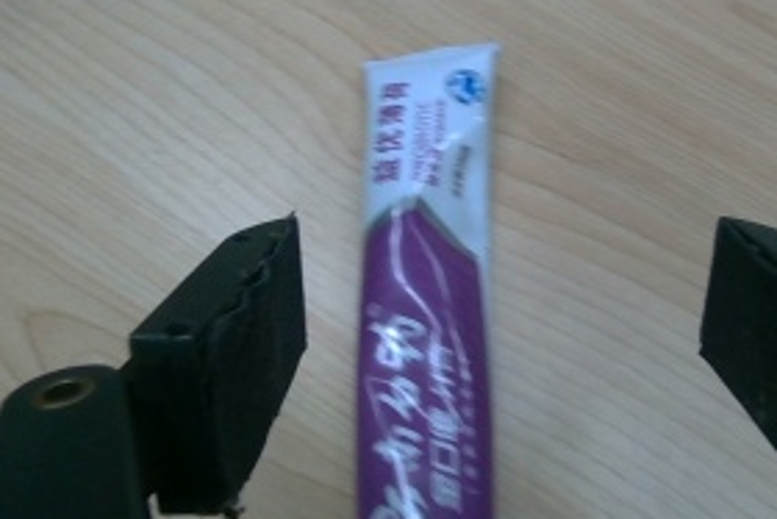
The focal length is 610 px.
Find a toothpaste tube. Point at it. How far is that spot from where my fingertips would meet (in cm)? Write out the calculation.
Where the fingertips would meet: at (501, 251), depth ≈ 11.2 cm
Toothpaste tube: at (423, 412), depth ≈ 14.2 cm
Forward = object depth - fingertip depth = 14.2 - 11.2 = 3.0 cm
Right of the fingertips ≈ -1.6 cm
Down from the fingertips ≈ 3.9 cm
Distance = √(forward² + right² + down²) = √(3.0² + (-1.6)² + 3.9²) = 5.2 cm
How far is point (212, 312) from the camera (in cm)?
6.9
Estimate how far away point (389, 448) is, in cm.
13.8
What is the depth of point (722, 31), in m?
0.22
